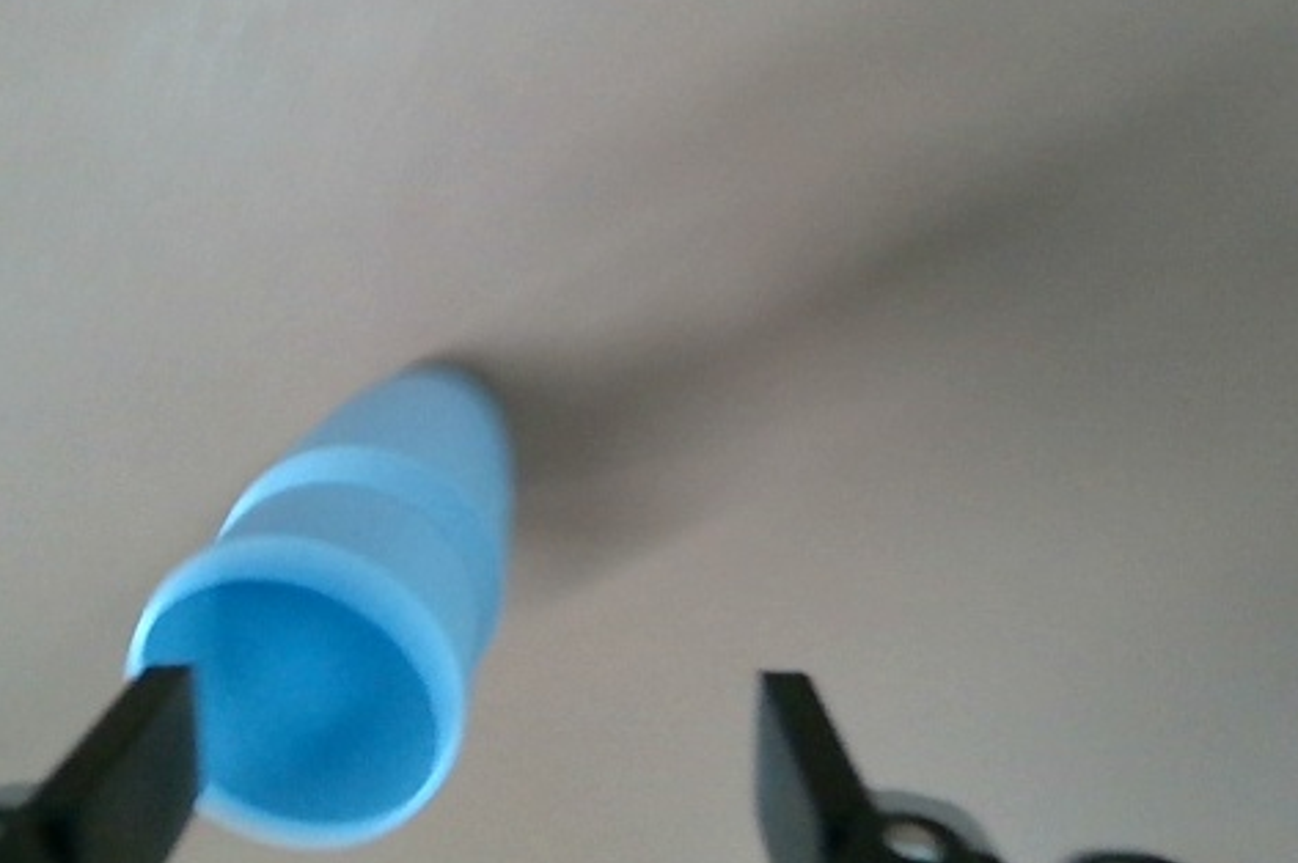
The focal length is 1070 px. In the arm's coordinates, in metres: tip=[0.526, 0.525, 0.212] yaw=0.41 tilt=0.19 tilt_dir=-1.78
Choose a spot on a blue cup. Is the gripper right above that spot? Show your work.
Blue cup: at (325, 685)
Where the gripper would land: (587, 328)
Gap right in the picture ≈ -0.048 m
Gap up in the picture ≈ -0.042 m
Picture right, in the arm's axes = (cos(yaw), sin(yaw)) = (cos(0.41), sin(0.41)) = (0.917, 0.399)
Picture up, in the arm's axes = (-sin(yaw), cos(yaw)) = (-0.399, 0.917)
Move = gap right × picture right + gap up × picture up = -0.048 × (0.917, 0.399) + (-0.042) × (-0.399, 0.917) = (-0.027, -0.058) m
Goal = tip + move = (0.526, 0.525) + (-0.027, -0.058) = (0.499, 0.467) m
Length of the move = √((-0.027)² + (-0.058)²) = 0.064 m
Lined up (within 0.02 m)? 0.064 ≥ 0.02, so no
